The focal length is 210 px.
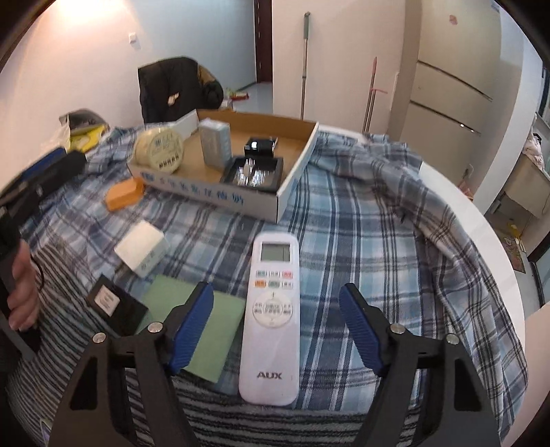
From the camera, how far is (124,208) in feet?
0.79

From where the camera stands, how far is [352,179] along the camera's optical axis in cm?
26.7

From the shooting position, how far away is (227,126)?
23.6cm

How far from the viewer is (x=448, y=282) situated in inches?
5.64

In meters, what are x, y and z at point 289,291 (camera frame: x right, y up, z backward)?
(0.011, -0.047, -0.155)

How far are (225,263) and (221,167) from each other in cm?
14.5

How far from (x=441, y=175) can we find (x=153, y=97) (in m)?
1.66

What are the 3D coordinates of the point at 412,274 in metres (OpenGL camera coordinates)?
(0.138, -0.045, -0.175)

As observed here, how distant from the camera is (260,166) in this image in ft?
0.84

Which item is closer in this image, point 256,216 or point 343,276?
point 343,276

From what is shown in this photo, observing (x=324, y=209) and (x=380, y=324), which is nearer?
(x=380, y=324)

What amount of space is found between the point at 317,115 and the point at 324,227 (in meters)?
1.57

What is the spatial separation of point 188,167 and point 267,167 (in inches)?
4.92

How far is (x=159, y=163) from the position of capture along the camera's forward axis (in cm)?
24.5

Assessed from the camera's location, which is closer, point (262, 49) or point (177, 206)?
point (177, 206)

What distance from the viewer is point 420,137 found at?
2.976ft

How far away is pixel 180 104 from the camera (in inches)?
46.34

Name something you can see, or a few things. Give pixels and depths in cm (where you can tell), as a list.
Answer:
- blue plaid cloth (361,241): 20.6 cm
- round white table (481,220)
- white AUX remote (270,344): 12.9 cm
